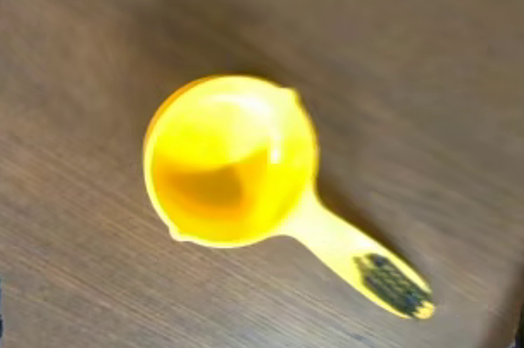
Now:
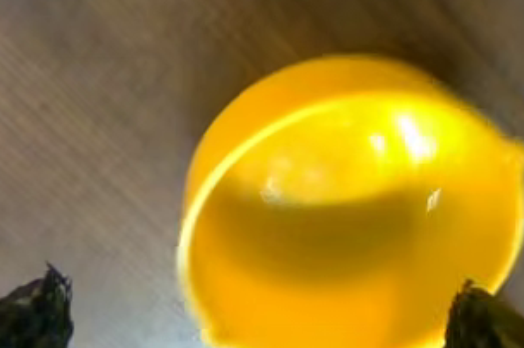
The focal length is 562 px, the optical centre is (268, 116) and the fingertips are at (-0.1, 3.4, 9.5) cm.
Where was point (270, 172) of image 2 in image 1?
[188, 155]
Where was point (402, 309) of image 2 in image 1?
[276, 201]
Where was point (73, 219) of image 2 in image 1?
[88, 217]
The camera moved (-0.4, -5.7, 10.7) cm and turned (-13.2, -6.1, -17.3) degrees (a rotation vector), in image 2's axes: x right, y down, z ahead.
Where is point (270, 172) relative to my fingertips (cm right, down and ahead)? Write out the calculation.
Match in image 1: (188, 155)
Lens distortion: small
Without the rotation = (188, 155) rotated by (13.2, 6.1, 17.3) degrees = (259, 10)
Parallax in y = 10 − 172 = -162 px
Pixels from centre = 10 − 116 = -106 px
Depth = (focal length × move down − pixels from centre × move ahead) ÷ parallax = (562 × (-5.7) − (-106) × 10.7) ÷ (-162) = (-3203.4 − (-1134.2)) ÷ (-162) = -2069.2 ÷ (-162) = 12.8 cm
Right of the camera = (x − centre x) × depth ÷ focal length = (270 − 268) × 12.8 ÷ 562 = 0.0 cm
Down from the camera = (y − centre y) × depth ÷ focal length = (172 − 116) × 12.8 ÷ 562 = 1.3 cm
Offset = (right, down, depth) − fingertips = (0.0, 1.3, 12.8) − (-0.1, 3.4, 9.5) = (0.1, -2.1, 3.3) cm
Between the fingers? no
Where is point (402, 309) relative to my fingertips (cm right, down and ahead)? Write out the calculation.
Match in image 1: (276, 201)
Lens distortion: small
Without the rotation = (276, 201) rotated by (13.2, 6.1, 17.3) degrees = (329, 80)
Parallax in y = 80 − 309 = -229 px
Pixels from centre = 80 − 116 = -36 px
Depth = (focal length × move down − pixels from centre × move ahead) ÷ parallax = (562 × (-5.7) − (-36) × 10.7) ÷ (-229) = (-3203.4 − (-385.2)) ÷ (-229) = -2818.2 ÷ (-229) = 12.3 cm
Right of the camera = (x − centre x) × depth ÷ focal length = (402 − 268) × 12.3 ÷ 562 = 2.9 cm
Down from the camera = (y − centre y) × depth ÷ focal length = (309 − 116) × 12.3 ÷ 562 = 4.2 cm
Offset = (right, down, depth) − fingertips = (2.9, 4.2, 12.3) − (-0.1, 3.4, 9.5) = (3.0, 0.8, 2.8) cm
Between the fingers? no
